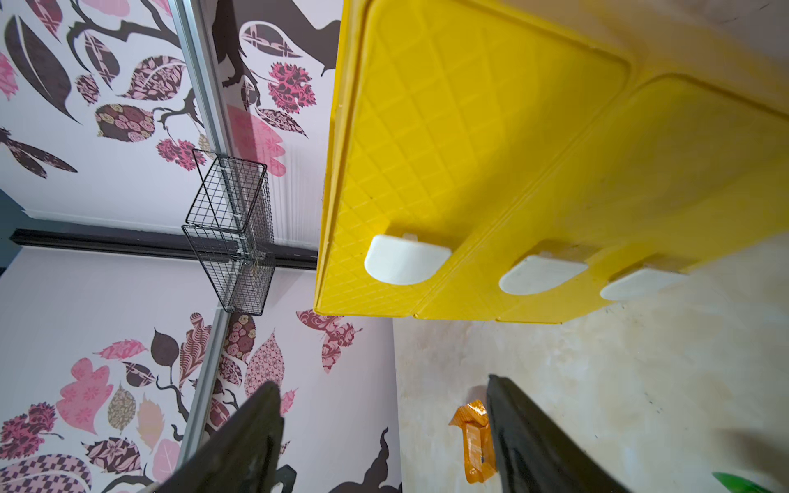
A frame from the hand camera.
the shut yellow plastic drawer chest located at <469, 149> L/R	right
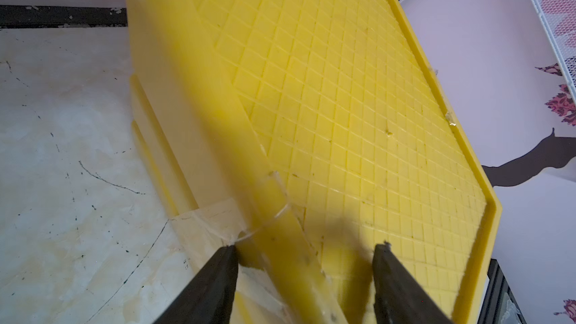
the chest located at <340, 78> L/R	right
